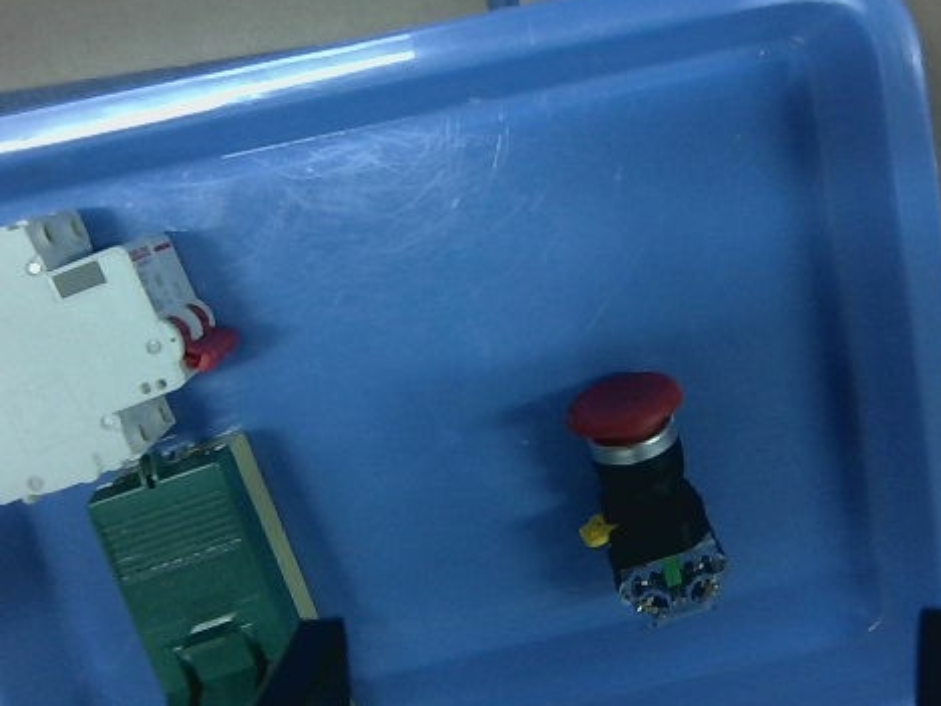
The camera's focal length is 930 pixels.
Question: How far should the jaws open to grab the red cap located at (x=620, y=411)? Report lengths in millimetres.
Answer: 34 millimetres

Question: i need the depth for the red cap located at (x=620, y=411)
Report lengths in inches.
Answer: 11 inches

